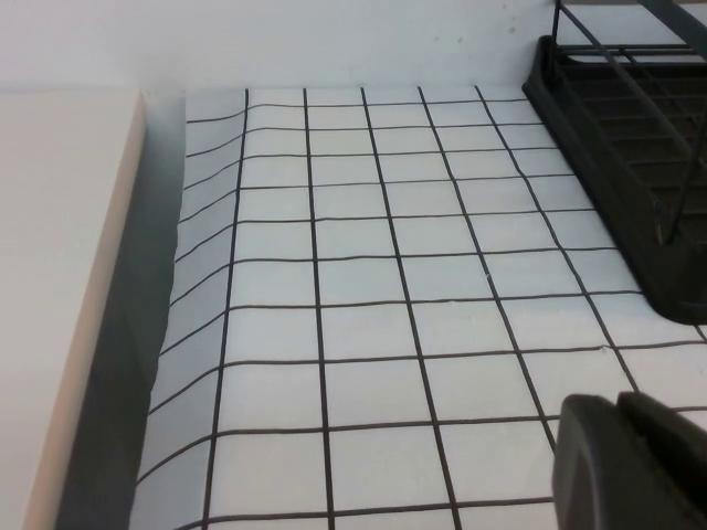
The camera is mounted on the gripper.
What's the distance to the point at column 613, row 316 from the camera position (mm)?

~330 mm

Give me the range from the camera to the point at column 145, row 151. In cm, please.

~54.3 cm

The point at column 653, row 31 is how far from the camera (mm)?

~530 mm

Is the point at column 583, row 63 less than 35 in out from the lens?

yes

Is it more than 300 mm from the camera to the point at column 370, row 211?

yes

